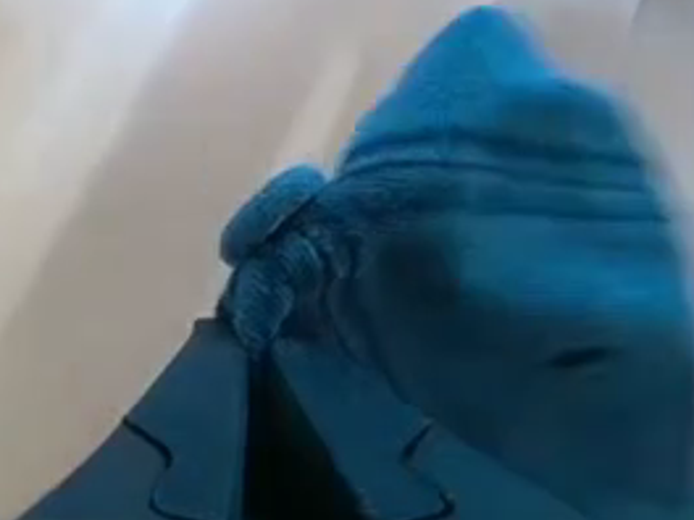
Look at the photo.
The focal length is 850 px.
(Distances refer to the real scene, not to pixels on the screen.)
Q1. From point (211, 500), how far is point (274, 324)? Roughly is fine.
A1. 0.04 metres

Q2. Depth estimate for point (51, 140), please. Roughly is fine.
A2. 0.25 metres

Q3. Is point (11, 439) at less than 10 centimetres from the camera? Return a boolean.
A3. false

